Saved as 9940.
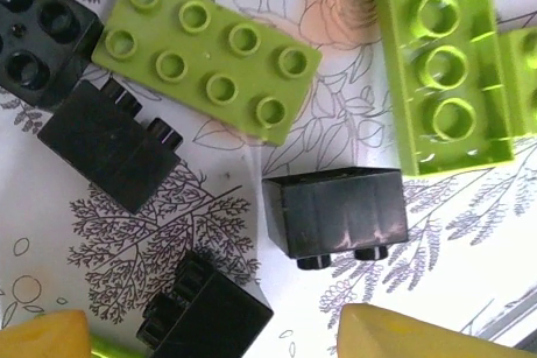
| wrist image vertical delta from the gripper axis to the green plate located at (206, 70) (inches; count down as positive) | -1.5 |
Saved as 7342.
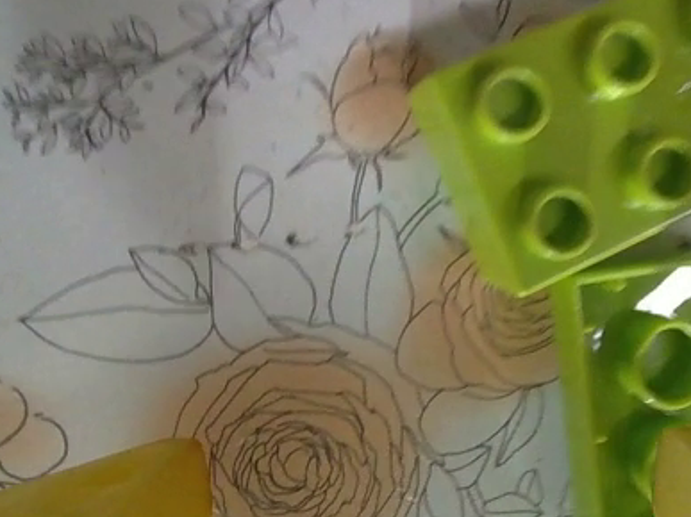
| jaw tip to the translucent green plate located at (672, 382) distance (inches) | 1.5 |
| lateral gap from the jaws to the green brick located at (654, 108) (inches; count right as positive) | 1.2 |
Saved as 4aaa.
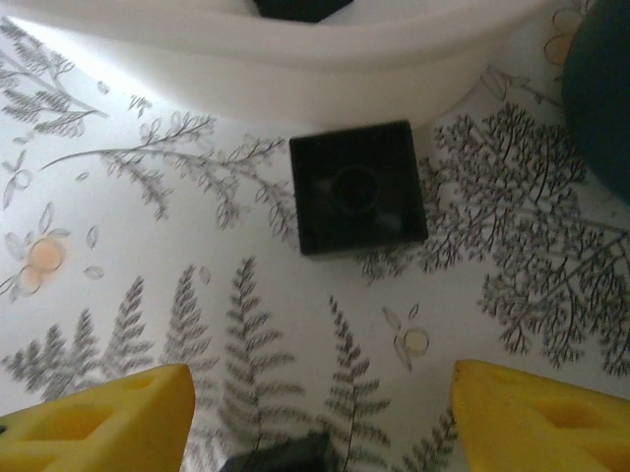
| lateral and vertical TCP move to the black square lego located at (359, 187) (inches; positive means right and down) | [0.4, -1.6] |
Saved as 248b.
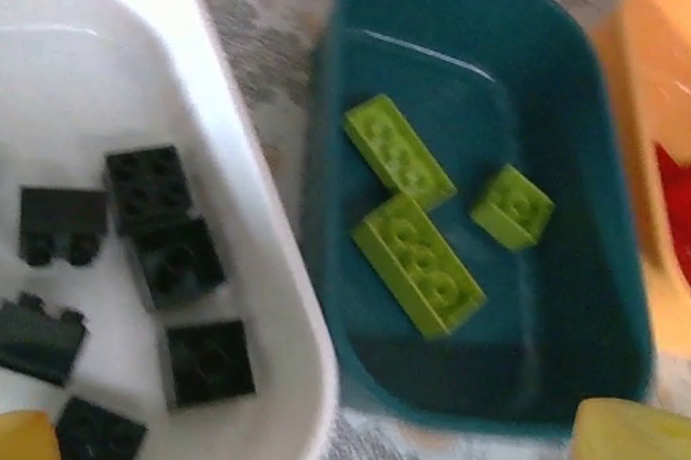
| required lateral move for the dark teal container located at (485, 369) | right |
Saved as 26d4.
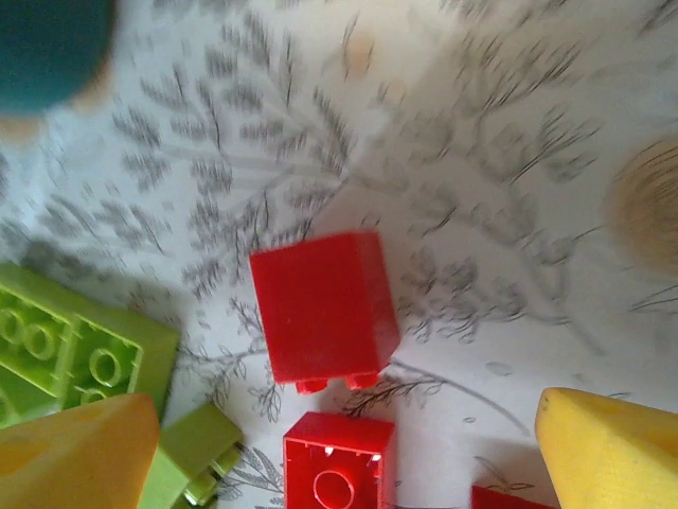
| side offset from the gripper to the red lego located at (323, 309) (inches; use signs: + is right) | -0.2 |
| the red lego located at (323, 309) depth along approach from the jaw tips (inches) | 1.0 |
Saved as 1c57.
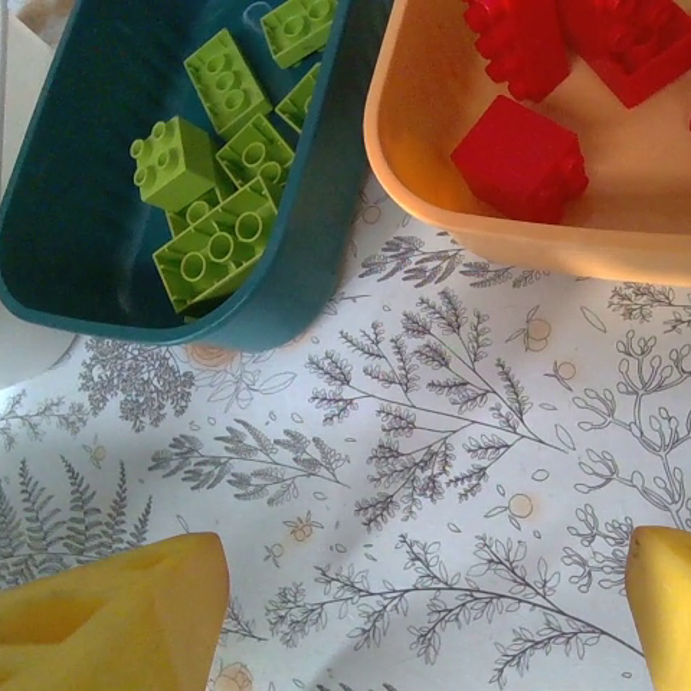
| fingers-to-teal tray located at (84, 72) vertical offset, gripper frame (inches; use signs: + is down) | -3.1 |
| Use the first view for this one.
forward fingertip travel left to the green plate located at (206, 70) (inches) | 2.6 |
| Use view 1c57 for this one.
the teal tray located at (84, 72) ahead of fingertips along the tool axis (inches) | 9.8 |
